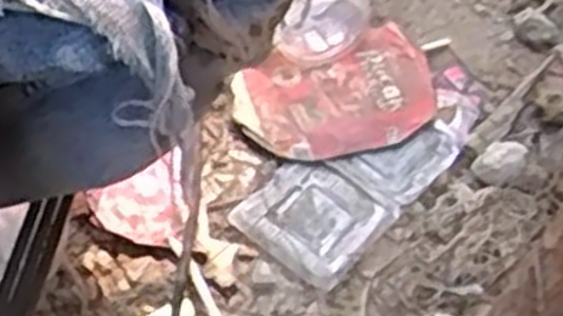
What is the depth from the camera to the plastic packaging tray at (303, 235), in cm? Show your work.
Edges: (268, 180), (361, 256)
Physical span parallel to the image plane ≈ 7.8 cm
Span in the image = √((361 − 268)² + (256 − 180)²) = 120 px
Focal length ≈ 990 px
Depth = focal length × physical span ÷ span in the image = 990 × 7.8 ÷ 120 = 64.3 cm
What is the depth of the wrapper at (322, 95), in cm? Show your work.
Edges: (234, 121), (430, 70)
Physical span parallel to the image plane ≈ 14.0 cm
Span in the image = √((430 − 234)² + (121 − 70)²) = 203 px
Depth = focal length × physical span ÷ span in the image = 990 × 14.0 ÷ 203 = 68.3 cm
